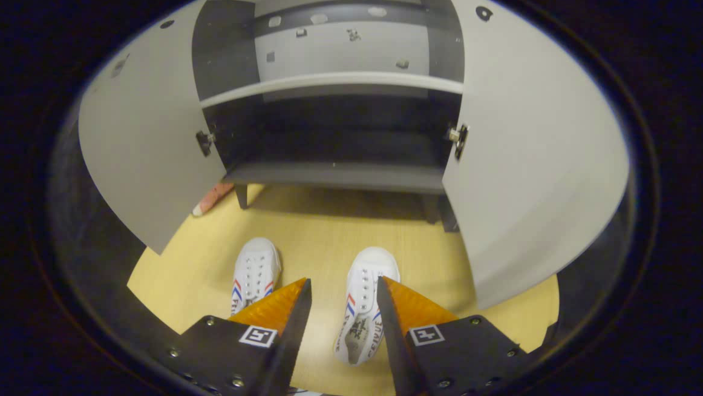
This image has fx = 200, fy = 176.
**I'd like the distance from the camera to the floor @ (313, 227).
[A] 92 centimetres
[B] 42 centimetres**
B

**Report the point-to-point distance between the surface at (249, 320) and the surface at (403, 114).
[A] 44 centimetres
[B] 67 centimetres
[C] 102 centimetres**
B

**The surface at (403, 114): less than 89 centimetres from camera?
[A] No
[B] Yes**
B

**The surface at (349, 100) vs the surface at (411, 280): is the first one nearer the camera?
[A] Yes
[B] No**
B

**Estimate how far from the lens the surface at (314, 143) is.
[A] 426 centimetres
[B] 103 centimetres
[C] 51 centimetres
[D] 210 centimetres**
C

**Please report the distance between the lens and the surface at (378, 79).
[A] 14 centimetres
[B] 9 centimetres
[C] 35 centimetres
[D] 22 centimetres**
D

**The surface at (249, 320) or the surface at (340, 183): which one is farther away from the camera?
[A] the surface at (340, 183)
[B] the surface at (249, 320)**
A

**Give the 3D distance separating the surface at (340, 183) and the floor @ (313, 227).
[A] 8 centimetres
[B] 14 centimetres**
B

